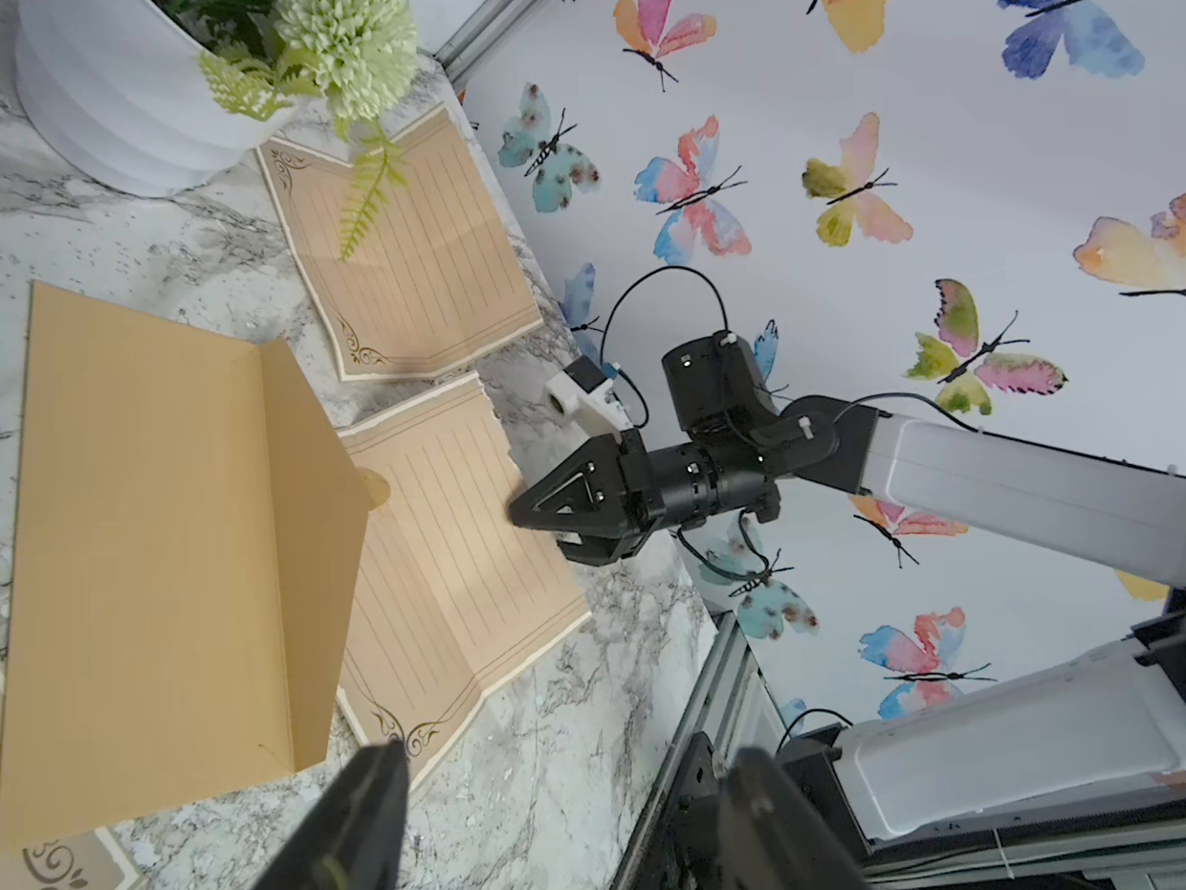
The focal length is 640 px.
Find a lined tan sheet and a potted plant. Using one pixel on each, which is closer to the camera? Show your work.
Lined tan sheet: pixel (467, 592), depth ≈ 41.6 cm
Potted plant: pixel (142, 33), depth ≈ 27.3 cm
Compare the depths: 27.3 < 41.6
Closer: potted plant
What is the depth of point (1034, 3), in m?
0.580
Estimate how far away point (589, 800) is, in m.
0.464
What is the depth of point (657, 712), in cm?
58.0
